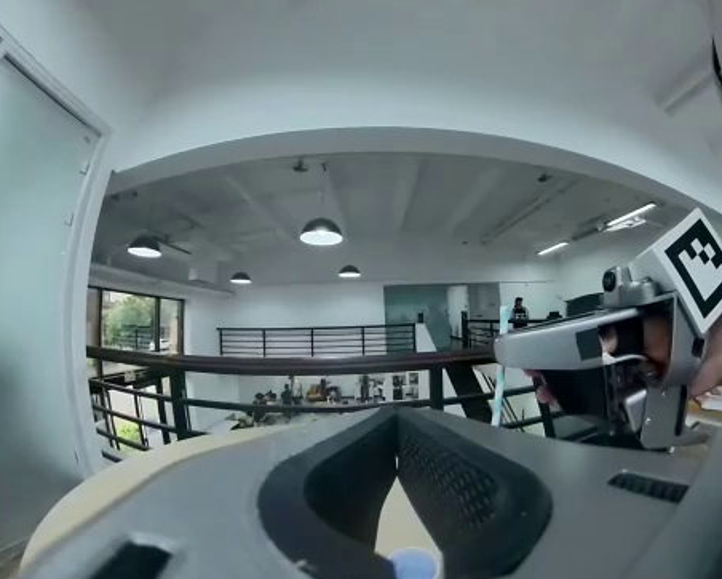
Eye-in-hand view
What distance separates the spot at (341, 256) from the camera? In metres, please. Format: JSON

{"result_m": 6.82}

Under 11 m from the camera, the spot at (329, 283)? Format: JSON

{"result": true}

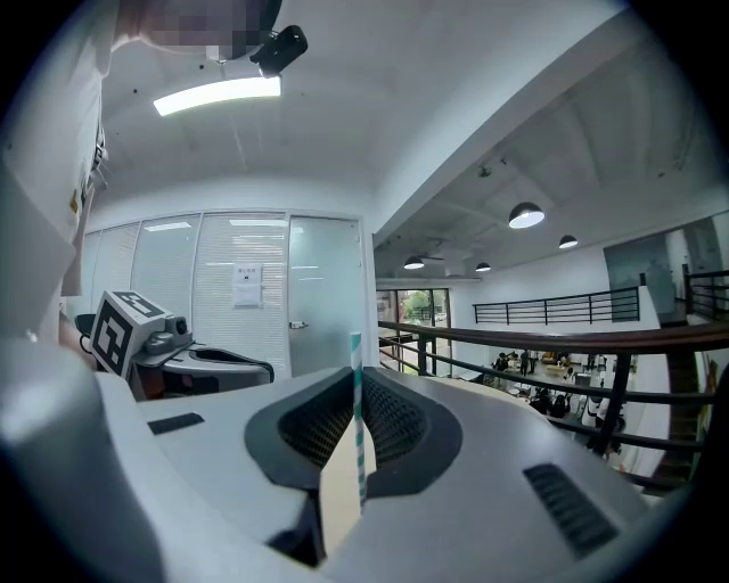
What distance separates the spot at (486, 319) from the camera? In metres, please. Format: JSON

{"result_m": 6.20}

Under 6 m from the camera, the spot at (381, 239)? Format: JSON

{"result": true}

